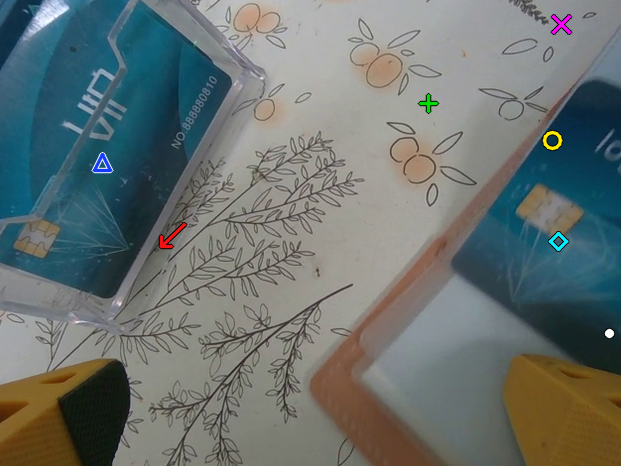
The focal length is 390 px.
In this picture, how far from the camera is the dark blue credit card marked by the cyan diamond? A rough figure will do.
10 centimetres

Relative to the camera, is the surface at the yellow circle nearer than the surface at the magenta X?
Yes

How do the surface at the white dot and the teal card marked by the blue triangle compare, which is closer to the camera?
The surface at the white dot

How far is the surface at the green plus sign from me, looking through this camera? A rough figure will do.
12 centimetres

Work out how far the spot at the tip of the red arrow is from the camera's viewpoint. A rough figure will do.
14 centimetres

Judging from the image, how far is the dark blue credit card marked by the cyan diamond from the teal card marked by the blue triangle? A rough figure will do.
13 centimetres

